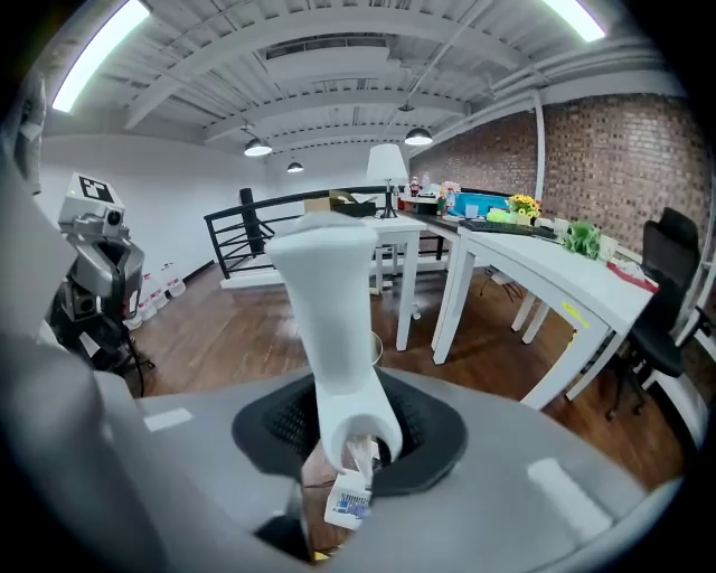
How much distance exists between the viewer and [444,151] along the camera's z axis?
3535mm

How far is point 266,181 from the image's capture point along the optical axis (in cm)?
563.2

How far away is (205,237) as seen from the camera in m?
2.994

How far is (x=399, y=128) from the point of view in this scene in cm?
381.9

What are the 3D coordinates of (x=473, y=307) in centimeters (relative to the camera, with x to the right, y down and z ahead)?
(105.4, 22.1, 129.9)

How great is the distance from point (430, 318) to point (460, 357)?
1.340ft

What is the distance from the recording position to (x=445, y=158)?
11.733 feet

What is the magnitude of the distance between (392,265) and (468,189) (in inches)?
50.77

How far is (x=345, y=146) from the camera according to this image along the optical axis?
5215 mm

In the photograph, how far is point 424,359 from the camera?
3.080ft

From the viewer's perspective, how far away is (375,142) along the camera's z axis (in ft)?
16.958

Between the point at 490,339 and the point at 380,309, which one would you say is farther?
the point at 380,309

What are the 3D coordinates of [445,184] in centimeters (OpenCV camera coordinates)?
(91.4, -97.4, 142.6)

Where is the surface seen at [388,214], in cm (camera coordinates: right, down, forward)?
(18.7, -36.2, 86.0)

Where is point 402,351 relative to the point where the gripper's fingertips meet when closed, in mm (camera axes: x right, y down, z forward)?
(316, 395, 909)

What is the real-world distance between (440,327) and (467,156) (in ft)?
13.449

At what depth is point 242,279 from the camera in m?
2.034

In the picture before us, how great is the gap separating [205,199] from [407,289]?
450.8cm

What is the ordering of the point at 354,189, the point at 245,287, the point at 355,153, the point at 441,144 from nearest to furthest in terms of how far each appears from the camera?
1. the point at 354,189
2. the point at 245,287
3. the point at 441,144
4. the point at 355,153

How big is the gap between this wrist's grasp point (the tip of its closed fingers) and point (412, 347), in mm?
1076

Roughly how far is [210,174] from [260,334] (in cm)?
419.6

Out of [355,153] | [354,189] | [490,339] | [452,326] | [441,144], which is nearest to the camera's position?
[452,326]

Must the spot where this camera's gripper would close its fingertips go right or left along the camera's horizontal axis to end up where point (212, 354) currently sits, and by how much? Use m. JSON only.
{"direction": "left", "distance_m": 1.095}

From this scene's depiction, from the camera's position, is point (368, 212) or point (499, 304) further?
point (499, 304)

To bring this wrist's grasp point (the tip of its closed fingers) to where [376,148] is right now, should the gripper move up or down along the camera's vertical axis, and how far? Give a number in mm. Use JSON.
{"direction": "up", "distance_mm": 714}

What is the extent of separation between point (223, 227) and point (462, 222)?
482.9cm

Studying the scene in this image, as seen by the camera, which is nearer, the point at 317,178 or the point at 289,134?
the point at 289,134
